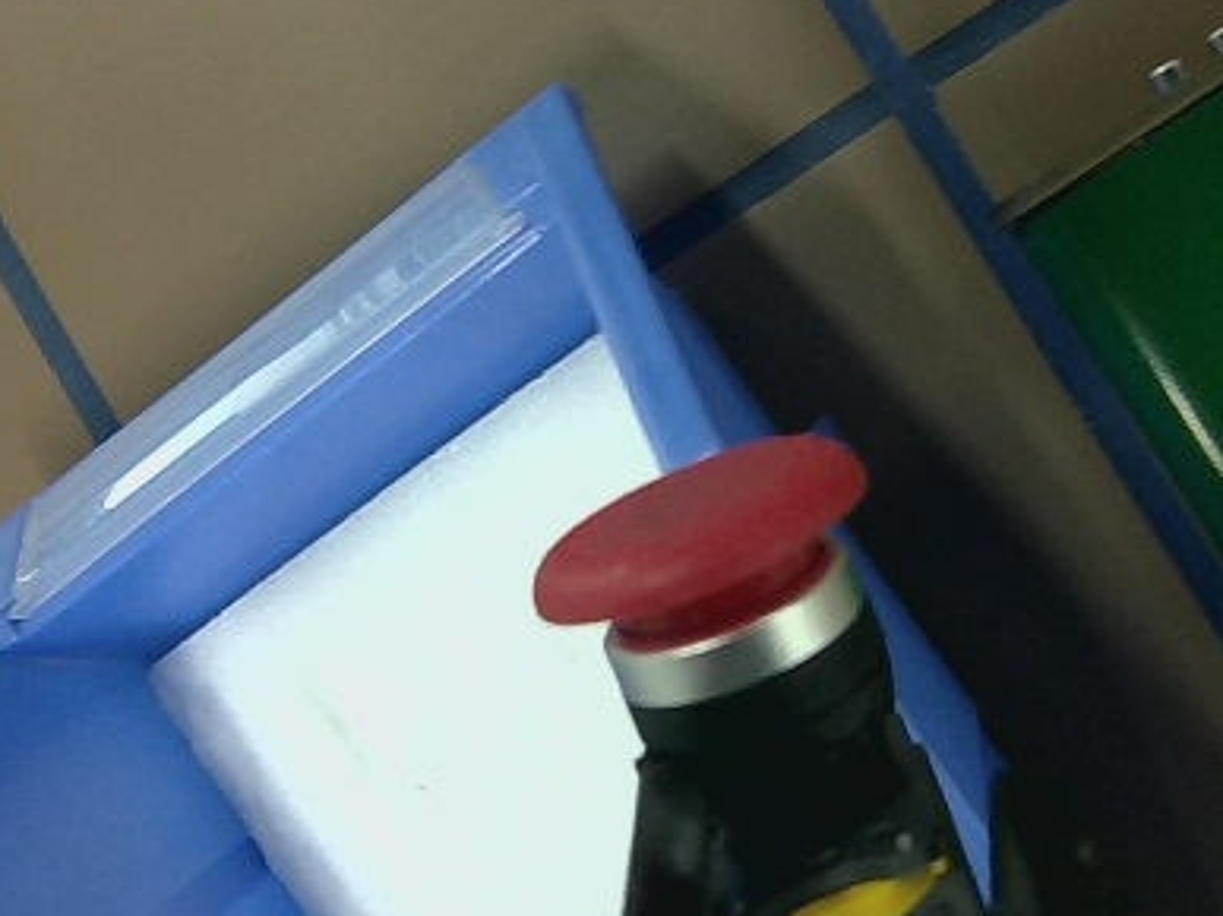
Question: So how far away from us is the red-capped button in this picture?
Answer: 15.2 cm

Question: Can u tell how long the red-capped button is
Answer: 3.8 cm

